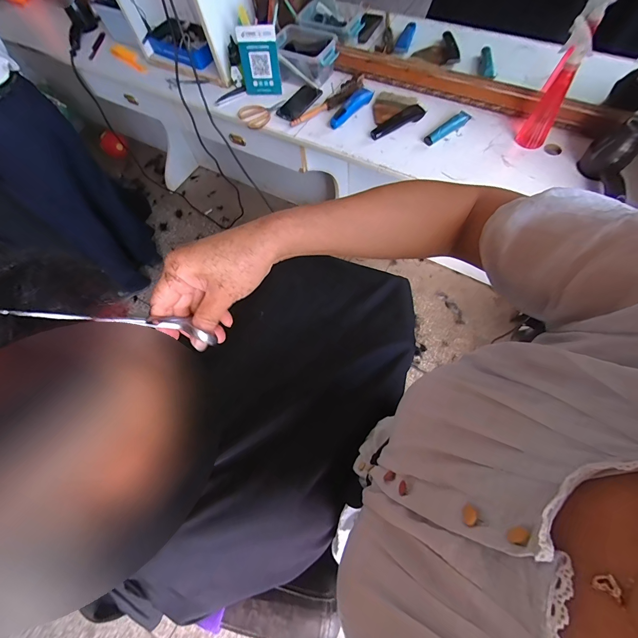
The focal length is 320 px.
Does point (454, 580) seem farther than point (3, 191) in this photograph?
No

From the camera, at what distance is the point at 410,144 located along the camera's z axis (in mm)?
903

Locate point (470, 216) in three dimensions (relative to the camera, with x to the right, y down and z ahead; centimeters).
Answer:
(13.5, -9.1, 28.4)

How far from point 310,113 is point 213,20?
36.8 cm

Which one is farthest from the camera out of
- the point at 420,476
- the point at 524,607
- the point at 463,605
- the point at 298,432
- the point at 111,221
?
the point at 111,221

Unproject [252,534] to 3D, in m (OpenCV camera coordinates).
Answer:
(-0.082, 0.265, 0.393)

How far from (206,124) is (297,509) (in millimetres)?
1213

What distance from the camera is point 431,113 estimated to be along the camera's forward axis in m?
0.924

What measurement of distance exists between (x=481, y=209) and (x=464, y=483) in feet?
0.729

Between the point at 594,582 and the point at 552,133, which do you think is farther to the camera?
the point at 552,133

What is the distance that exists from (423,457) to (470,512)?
6.0cm

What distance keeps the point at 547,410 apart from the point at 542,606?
0.099m

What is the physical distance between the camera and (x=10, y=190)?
3.512ft

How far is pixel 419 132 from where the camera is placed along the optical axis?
2.993ft

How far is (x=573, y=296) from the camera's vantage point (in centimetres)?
21.6

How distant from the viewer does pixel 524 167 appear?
817mm

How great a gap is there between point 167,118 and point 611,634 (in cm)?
211.3

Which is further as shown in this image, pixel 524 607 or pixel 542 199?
pixel 542 199

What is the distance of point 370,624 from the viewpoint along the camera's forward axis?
0.682 feet

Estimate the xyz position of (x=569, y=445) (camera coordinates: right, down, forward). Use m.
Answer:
(0.138, 0.070, 0.176)

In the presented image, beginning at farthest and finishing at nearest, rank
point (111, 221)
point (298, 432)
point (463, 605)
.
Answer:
point (111, 221) → point (298, 432) → point (463, 605)

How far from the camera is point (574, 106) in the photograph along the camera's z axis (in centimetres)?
83.2

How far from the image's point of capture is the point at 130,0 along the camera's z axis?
0.969m
